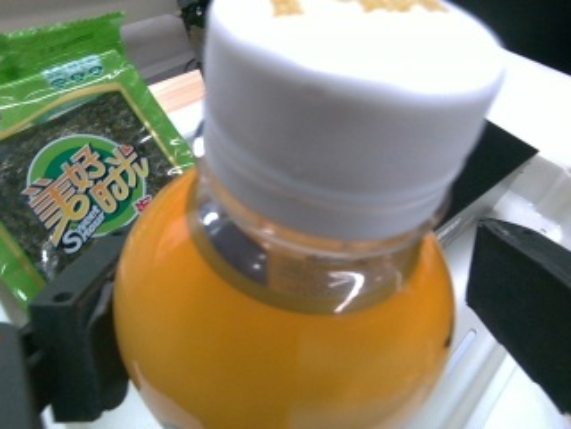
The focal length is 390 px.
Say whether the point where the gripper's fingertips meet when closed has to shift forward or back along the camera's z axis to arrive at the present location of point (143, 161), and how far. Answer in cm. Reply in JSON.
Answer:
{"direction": "forward", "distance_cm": 8.1}

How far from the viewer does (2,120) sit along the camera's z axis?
0.163 meters

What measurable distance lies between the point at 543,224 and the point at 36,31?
12.91 inches

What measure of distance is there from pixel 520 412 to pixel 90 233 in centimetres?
21.9

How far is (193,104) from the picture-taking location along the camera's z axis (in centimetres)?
33.2

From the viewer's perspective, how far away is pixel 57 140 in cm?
17.5

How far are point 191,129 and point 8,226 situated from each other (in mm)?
167

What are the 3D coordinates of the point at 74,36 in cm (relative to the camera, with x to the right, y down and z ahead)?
(-10.2, -8.5, 18.3)

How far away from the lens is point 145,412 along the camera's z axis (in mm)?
162

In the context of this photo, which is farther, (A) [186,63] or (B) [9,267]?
(A) [186,63]

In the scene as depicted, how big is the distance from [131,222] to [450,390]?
0.173 metres

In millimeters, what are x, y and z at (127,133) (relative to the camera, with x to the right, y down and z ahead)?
(-80, -41, 194)

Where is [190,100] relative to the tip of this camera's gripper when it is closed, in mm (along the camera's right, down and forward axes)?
(-96, -112, 242)

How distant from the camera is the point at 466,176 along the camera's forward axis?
0.694 feet

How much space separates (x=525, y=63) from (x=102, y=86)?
20.48 inches

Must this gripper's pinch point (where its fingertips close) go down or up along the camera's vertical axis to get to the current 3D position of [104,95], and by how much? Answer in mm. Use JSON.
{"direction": "up", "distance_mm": 67}

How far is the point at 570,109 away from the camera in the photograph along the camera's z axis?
1.383ft

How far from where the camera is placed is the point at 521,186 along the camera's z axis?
11.48 inches

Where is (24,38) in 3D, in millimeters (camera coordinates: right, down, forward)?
(-116, -78, 168)

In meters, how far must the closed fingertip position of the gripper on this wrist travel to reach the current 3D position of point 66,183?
0.125

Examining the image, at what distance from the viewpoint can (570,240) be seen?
0.256m

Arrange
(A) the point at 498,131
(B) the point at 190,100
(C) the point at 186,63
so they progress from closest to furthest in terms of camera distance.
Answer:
(A) the point at 498,131 → (B) the point at 190,100 → (C) the point at 186,63

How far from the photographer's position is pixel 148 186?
0.634ft

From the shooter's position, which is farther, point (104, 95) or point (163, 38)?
point (163, 38)

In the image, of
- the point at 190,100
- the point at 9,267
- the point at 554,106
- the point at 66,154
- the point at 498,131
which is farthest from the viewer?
the point at 554,106

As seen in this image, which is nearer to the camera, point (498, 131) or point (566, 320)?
point (566, 320)

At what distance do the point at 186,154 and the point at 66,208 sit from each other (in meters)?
0.064
